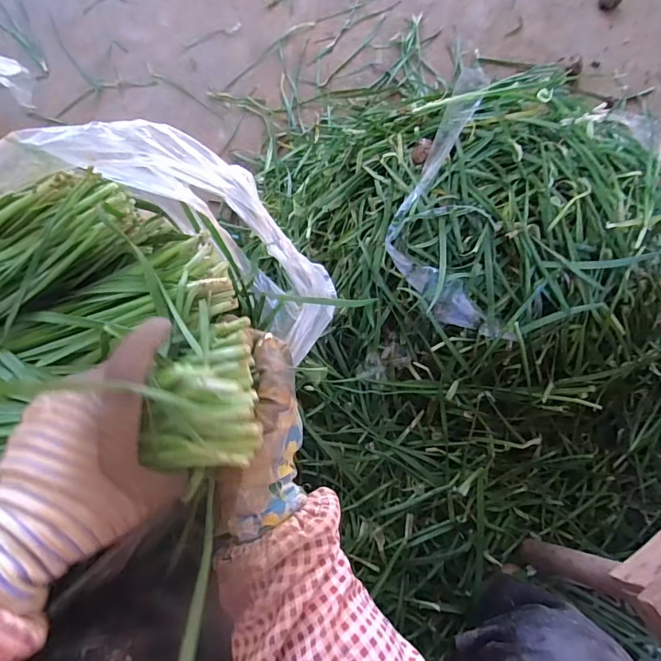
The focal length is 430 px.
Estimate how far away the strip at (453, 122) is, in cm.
55.6
